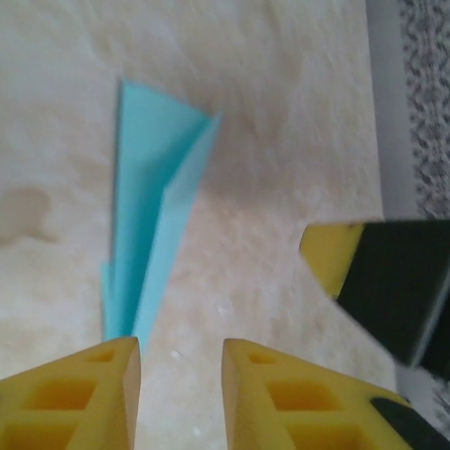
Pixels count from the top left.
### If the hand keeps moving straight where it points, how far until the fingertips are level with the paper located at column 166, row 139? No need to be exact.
About 0.17 meters.

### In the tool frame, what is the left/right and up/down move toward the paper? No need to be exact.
0.01 meters to the left; 0.01 meters up.

